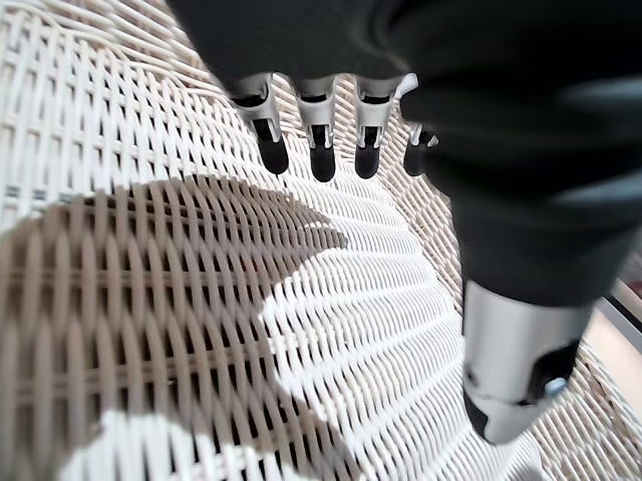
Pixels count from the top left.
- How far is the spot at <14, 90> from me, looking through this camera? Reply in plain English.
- Depth: 10.0 centimetres.
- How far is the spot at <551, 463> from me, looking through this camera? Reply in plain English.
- Depth: 21.2 centimetres.
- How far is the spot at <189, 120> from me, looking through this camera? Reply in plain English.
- Depth: 15.4 centimetres.
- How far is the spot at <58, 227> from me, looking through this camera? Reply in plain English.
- Depth: 8.8 centimetres.
